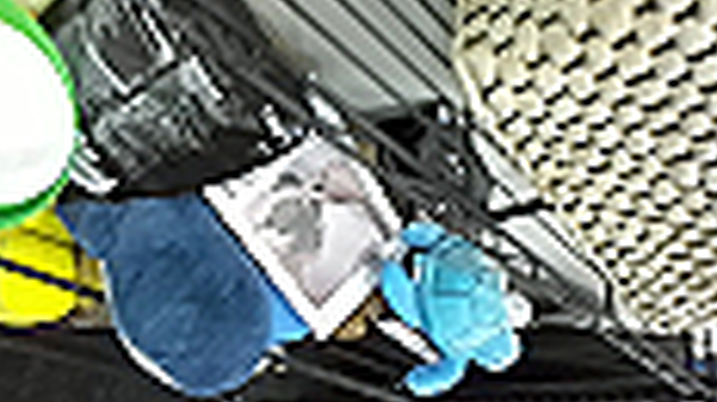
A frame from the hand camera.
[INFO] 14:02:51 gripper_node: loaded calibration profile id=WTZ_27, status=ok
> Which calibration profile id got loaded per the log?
The loaded calibration profile id is WTZ_27.
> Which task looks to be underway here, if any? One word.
Unclear
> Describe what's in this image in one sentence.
A blurry, tilted view of a cluttered dark wire rack with a blue plush-looking item, a white-bordered picture, a light blue turtle toy, a woven cream item and a green-rimmed white round object.
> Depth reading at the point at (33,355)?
104 cm
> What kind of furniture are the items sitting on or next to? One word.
Shelf
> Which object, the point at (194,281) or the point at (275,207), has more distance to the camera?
The point at (275,207)
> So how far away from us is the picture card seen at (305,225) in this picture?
64 cm
